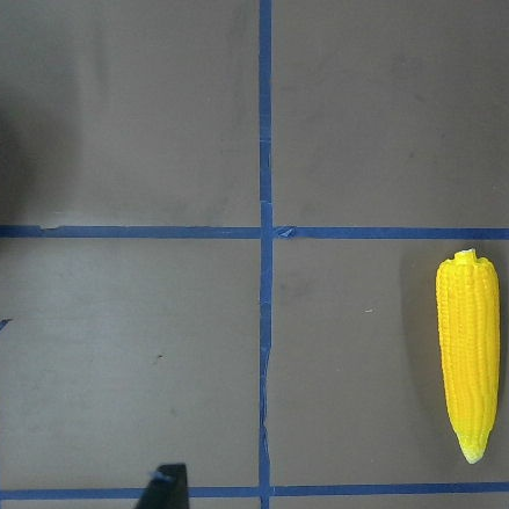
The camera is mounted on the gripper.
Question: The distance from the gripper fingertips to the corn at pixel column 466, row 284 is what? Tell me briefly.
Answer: Straight-line range from the fingertips to the corn at pixel column 466, row 284: 0.299 metres.

